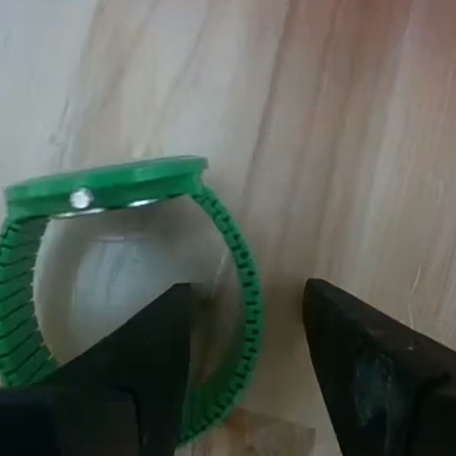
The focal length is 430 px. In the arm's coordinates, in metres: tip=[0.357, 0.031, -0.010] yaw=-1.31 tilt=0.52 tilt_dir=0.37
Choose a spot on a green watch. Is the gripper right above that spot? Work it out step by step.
Green watch: at (119, 193)
Spot straight below the gripper: (252, 298)
Gap right in the picture ~ -0.025 m
Gap up in the picture ~ 0.020 m
Picture right, in the arm's axes = (cos(yaw), sin(yaw)) = (cos(-1.31), sin(-1.31)) = (0.258, -0.966)
Picture up, in the arm's axes = (-sin(yaw), cos(yaw)) = (0.966, 0.258)
Move = gap right * picture right + gap up * picture up = -0.025 * (0.258, -0.966) + 0.020 * (0.966, 0.258) = (0.013, 0.029) m
New position = tip + move = (0.357, 0.031) + (0.013, 0.029) = (0.370, 0.060) m
Length of the move = sqrt(0.013**2 + 0.029**2) = 0.032 m
Lined up (within 0.02 m)? 0.032 >= 0.02, so no
